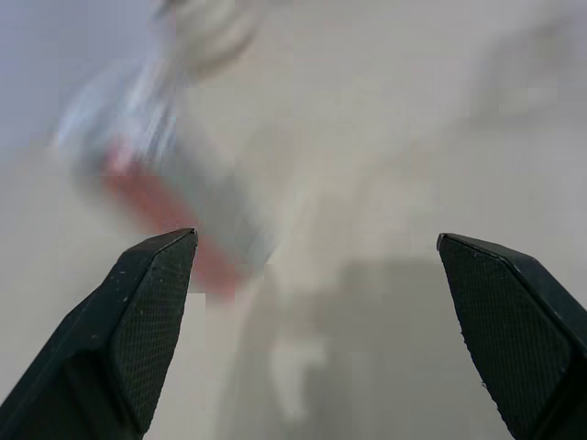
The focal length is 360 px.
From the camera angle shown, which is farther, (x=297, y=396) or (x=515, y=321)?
(x=297, y=396)

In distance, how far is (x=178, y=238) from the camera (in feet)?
0.29

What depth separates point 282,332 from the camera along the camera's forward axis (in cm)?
17.0

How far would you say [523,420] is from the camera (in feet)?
0.21

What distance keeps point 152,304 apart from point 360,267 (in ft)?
0.40

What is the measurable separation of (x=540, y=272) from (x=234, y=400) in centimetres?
13.1

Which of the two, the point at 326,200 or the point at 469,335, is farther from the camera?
the point at 326,200

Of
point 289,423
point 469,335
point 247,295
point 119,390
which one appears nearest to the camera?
point 119,390

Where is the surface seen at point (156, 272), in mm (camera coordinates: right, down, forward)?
(-28, 11, 73)

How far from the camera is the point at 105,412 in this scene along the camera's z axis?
0.197 ft

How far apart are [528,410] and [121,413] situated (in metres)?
0.07

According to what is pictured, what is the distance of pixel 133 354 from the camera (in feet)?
0.21

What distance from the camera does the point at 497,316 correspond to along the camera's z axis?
0.241 feet

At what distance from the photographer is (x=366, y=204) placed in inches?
8.04

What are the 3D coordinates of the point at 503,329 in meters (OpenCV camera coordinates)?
(0.043, 0.022, 0.072)

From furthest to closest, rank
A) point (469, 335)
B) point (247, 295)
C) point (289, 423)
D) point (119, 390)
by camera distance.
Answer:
point (247, 295) → point (289, 423) → point (469, 335) → point (119, 390)

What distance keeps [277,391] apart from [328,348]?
2.8 cm

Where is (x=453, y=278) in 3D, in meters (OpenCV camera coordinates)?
(0.043, 0.015, 0.095)

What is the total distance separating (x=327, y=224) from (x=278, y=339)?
0.233 ft

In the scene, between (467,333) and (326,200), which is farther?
(326,200)

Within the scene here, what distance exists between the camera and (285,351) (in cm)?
16.3

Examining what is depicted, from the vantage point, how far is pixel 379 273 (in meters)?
0.17
